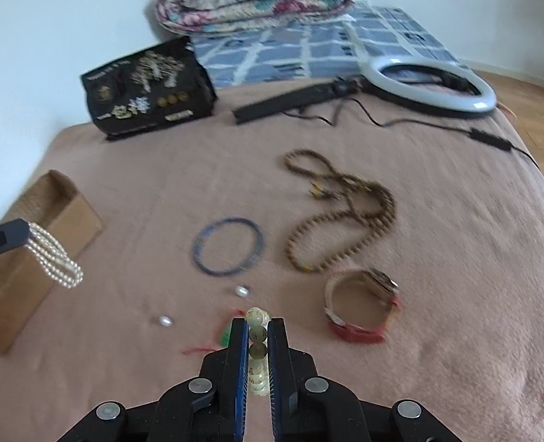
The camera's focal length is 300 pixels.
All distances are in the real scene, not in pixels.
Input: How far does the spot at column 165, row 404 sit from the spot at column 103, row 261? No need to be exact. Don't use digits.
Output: Thirty-one centimetres
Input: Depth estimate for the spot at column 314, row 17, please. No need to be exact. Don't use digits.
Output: Ninety centimetres
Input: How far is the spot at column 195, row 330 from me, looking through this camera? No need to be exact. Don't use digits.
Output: Twenty-four centimetres
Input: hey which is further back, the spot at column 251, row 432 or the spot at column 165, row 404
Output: The spot at column 251, row 432
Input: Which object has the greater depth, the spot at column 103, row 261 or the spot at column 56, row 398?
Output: The spot at column 103, row 261
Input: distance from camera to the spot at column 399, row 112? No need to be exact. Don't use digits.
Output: Forty-one centimetres
